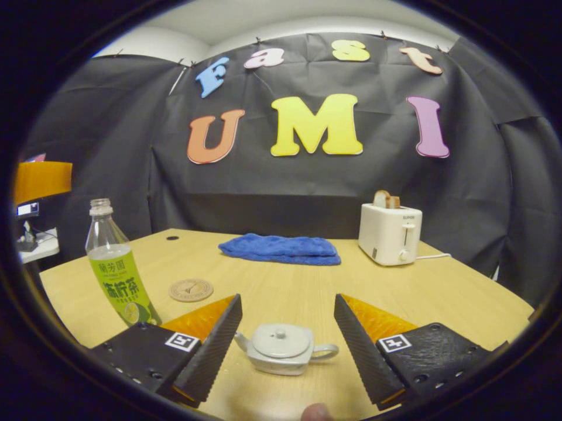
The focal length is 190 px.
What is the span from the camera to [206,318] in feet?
0.319

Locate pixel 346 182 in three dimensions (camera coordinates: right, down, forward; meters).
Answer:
(0.242, -0.118, 0.652)

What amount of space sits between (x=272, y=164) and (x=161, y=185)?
2.151 feet

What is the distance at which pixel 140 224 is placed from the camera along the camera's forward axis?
81.9 cm

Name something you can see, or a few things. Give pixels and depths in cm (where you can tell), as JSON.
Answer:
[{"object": "table", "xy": [442, 292]}, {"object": "folded blue cloth", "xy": [280, 248], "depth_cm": 56.0}, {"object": "small grey teapot", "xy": [283, 348], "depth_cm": 12.3}, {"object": "white toaster", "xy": [390, 233], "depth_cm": 40.9}, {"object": "round coaster", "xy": [191, 289], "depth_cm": 31.6}]

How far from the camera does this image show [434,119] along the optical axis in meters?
0.462

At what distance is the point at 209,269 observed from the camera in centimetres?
43.0

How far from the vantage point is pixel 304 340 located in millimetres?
134

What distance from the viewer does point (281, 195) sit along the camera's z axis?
0.727 m

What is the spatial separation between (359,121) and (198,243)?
816 mm

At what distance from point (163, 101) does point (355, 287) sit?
4.689 feet

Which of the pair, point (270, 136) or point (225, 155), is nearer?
point (270, 136)

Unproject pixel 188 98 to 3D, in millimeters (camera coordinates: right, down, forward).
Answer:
(-578, -776, 841)

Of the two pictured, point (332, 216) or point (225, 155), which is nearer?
point (332, 216)

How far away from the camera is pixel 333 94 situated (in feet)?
2.058

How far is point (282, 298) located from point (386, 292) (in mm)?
209

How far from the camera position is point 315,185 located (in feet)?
2.262
